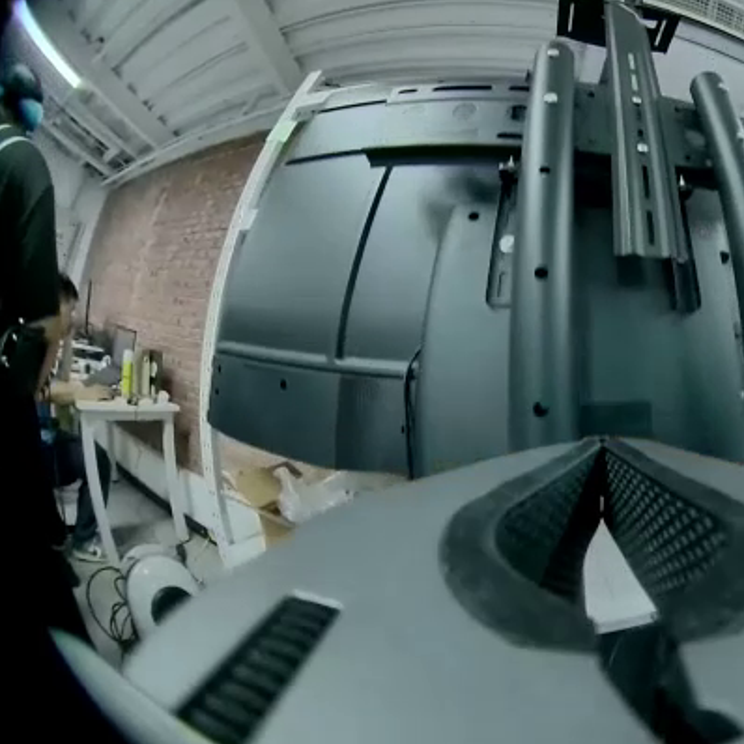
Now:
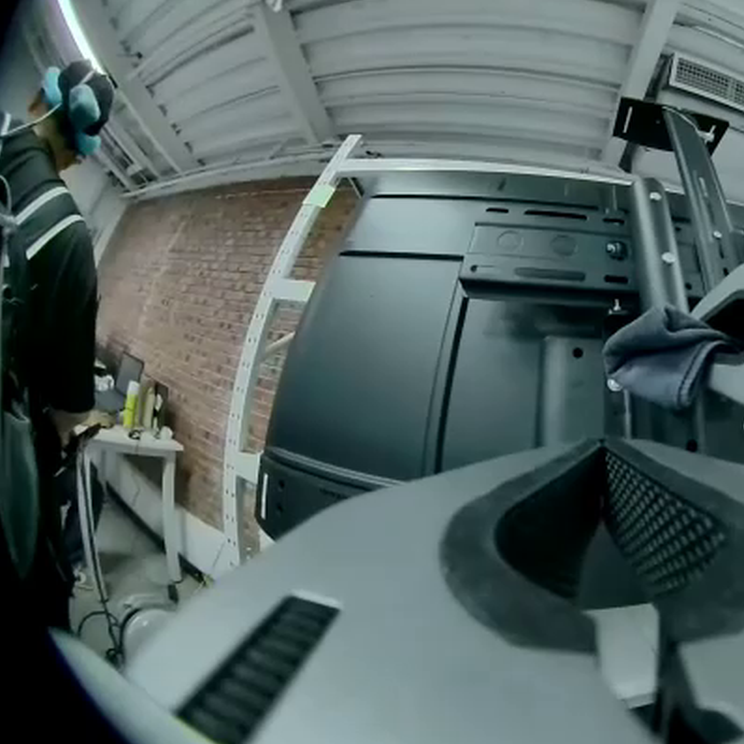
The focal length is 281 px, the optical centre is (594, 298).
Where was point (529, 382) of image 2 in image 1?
[431, 251]
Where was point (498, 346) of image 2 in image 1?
[406, 221]
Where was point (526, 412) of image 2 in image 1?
[423, 279]
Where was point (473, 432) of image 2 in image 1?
[374, 301]
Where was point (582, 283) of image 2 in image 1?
[475, 141]
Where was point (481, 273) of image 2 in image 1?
[381, 143]
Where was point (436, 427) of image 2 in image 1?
[343, 298]
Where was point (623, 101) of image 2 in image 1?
out of view
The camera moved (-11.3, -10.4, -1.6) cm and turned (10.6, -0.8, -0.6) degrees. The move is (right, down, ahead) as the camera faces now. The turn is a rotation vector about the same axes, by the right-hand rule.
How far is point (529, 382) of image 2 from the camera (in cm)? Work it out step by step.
Same point in image 1: (431, 251)
Lens distortion: too large to triangulate
Depth: about 33.4 cm
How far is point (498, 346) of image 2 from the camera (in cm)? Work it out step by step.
Same point in image 1: (406, 221)
Lens distortion: too large to triangulate
Depth: about 35.1 cm
